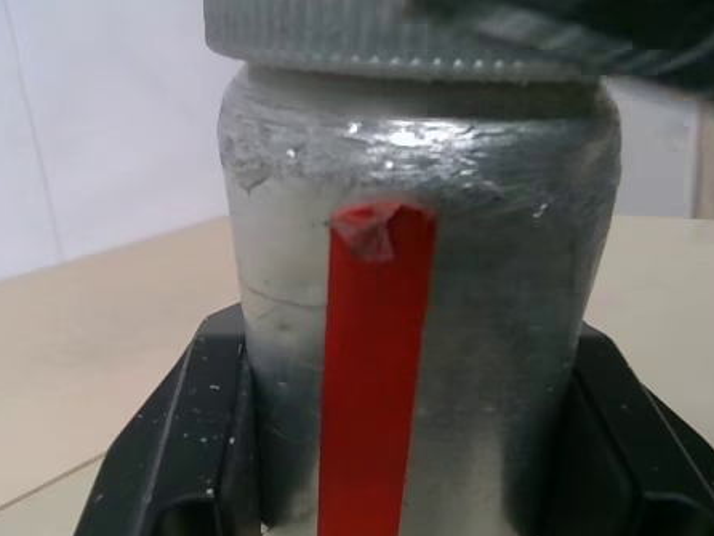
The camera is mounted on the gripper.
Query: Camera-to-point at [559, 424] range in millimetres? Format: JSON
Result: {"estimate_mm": 74}
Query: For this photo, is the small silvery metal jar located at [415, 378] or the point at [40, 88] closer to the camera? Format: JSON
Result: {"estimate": "small silvery metal jar located at [415, 378]"}
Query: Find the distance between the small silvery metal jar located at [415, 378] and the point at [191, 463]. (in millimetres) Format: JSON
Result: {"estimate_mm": 23}
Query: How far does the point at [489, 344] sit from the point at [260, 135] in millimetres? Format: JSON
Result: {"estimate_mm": 30}
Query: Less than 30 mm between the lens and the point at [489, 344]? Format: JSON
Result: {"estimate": false}
